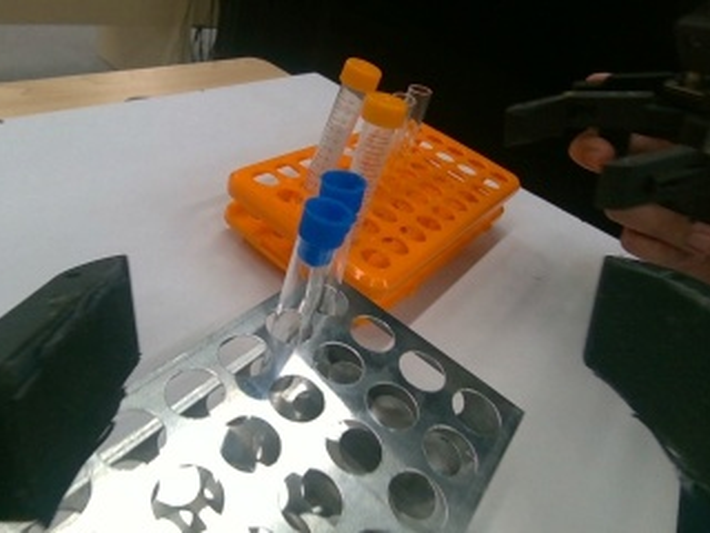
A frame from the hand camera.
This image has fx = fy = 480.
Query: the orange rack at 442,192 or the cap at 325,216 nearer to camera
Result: the cap
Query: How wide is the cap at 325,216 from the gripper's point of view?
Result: 0.5 inches
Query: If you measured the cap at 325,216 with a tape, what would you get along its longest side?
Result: 0.9 inches
